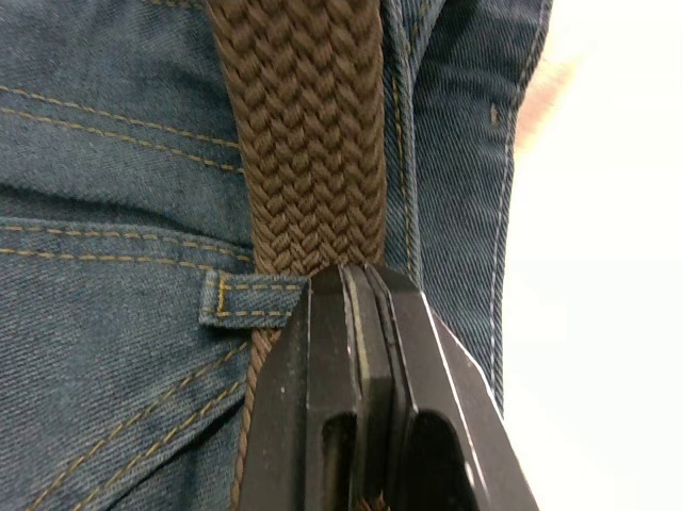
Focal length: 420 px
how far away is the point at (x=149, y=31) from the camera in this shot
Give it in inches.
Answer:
Approximately 4 in
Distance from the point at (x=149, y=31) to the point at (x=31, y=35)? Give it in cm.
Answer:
Approximately 3 cm
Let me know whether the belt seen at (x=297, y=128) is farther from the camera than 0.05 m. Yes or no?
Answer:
Yes
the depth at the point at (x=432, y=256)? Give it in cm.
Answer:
Approximately 10 cm
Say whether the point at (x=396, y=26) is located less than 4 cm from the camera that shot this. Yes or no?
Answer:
No
